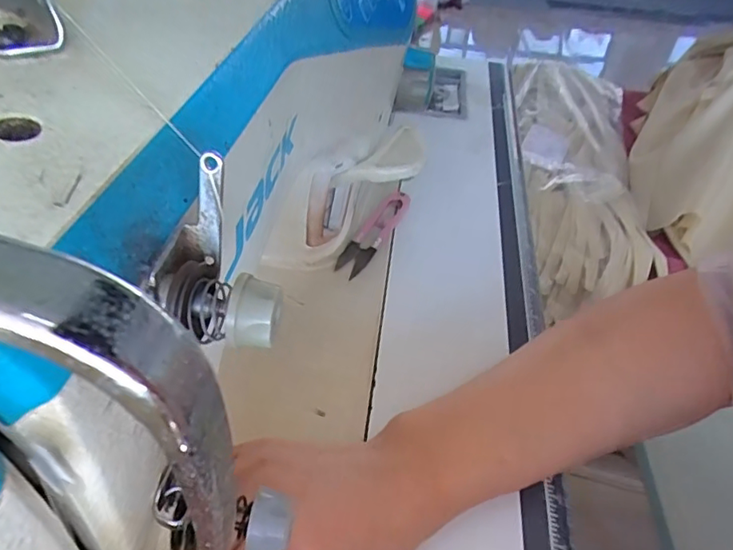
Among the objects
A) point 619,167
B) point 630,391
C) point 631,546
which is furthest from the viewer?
point 619,167

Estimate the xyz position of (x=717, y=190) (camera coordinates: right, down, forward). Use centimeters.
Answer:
(43.5, -10.5, 74.5)

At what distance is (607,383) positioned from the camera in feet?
0.959

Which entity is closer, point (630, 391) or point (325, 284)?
point (630, 391)

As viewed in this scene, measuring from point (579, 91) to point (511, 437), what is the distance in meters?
0.791

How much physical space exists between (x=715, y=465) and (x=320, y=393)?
0.384 metres

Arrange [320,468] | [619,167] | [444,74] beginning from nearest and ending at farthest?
[320,468]
[444,74]
[619,167]

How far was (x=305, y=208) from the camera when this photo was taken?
1.181 feet

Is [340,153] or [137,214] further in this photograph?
[340,153]

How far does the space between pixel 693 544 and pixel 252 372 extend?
44.7cm

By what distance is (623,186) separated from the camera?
80.1cm

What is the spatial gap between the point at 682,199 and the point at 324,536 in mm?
707

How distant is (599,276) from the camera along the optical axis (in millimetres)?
715

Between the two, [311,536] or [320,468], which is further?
[320,468]

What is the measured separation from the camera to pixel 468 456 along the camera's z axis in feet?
0.864

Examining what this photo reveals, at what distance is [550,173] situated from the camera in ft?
2.553

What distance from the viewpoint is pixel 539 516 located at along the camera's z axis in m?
0.283

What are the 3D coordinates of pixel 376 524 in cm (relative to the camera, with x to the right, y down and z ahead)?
(0.4, 10.1, 23.4)

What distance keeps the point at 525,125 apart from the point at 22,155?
32.02 inches

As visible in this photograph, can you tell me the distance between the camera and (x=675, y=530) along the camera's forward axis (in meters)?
0.534

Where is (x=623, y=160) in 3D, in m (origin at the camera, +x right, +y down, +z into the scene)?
(0.367, -0.165, 0.853)

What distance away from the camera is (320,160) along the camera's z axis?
321 mm

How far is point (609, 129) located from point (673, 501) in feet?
1.866
